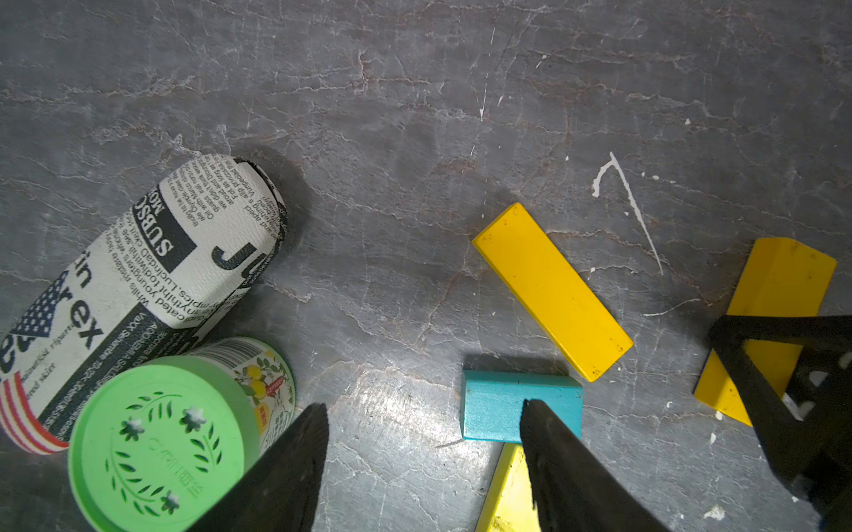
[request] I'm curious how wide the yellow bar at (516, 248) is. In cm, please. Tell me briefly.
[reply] The yellow bar at (516, 248) is approximately 3.1 centimeters in width.
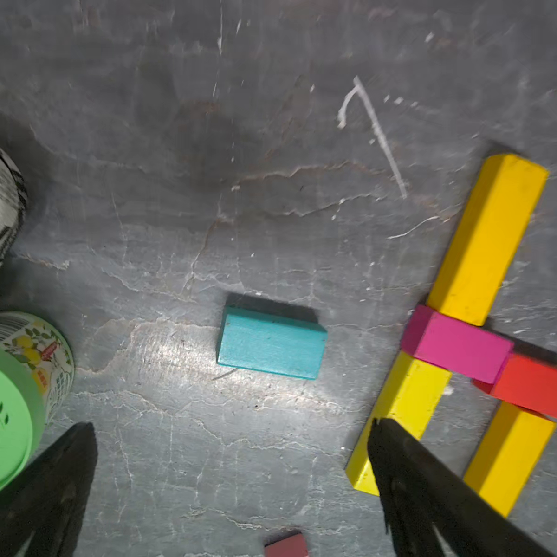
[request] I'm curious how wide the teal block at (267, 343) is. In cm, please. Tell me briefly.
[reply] The teal block at (267, 343) is approximately 3.0 centimeters in width.
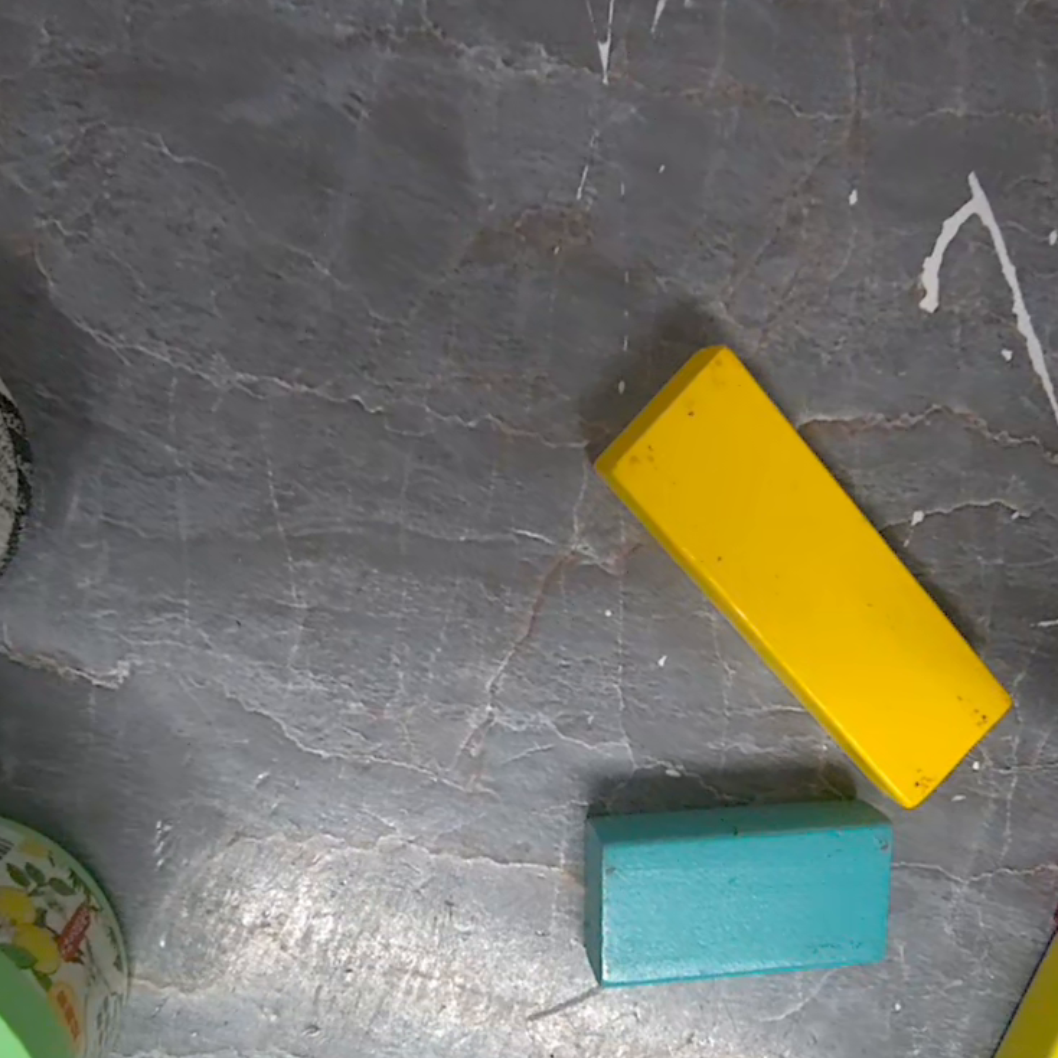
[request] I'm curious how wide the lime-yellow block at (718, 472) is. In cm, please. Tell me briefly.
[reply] The lime-yellow block at (718, 472) is approximately 3.1 centimeters in width.
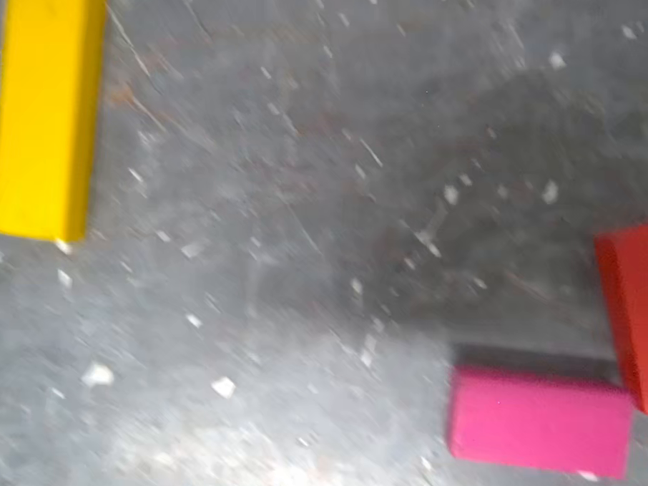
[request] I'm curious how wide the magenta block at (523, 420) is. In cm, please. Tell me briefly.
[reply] The magenta block at (523, 420) is approximately 3.0 centimeters in width.
